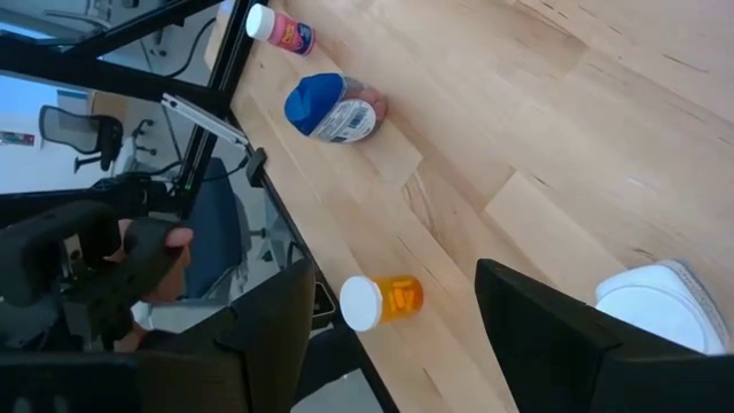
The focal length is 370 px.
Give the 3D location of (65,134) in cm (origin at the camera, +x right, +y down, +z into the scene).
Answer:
(-272.3, -68.2, 335.9)

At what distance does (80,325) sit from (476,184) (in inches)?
11.41

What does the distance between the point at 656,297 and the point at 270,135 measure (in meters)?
0.504

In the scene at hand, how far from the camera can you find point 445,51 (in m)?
0.337

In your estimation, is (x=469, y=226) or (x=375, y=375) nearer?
(x=469, y=226)

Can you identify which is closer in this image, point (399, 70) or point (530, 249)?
point (530, 249)

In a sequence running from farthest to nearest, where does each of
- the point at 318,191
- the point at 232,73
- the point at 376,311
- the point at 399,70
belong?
the point at 232,73 → the point at 318,191 → the point at 399,70 → the point at 376,311

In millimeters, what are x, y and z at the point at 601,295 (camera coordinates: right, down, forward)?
(118, 43, 184)

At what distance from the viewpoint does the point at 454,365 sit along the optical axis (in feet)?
1.040

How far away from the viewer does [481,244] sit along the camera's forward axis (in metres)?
0.304

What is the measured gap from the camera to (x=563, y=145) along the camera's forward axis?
26.1 cm

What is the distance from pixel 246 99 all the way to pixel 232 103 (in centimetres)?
5.5

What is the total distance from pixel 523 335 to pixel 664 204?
203 mm

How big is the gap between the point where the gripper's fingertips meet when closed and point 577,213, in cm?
19.8

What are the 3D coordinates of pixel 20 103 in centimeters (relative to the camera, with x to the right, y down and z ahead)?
(-288.1, -88.5, 308.5)

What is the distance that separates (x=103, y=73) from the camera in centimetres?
53.1

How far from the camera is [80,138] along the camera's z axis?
136.00 inches

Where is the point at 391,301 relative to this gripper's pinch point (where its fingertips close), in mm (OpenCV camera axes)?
(13, 59, 204)

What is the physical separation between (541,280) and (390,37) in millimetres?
279

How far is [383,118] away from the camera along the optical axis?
38.6 cm

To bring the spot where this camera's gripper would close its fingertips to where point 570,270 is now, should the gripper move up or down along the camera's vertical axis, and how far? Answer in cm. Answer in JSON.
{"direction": "down", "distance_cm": 2.3}

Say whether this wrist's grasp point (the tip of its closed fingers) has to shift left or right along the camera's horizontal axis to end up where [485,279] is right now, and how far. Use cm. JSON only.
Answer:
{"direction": "right", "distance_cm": 2.2}

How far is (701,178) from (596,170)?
0.052m

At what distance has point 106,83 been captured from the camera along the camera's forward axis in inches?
21.16

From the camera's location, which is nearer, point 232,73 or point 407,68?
point 407,68

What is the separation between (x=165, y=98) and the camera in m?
0.595

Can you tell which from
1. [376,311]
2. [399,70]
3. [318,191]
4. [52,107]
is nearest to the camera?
[376,311]
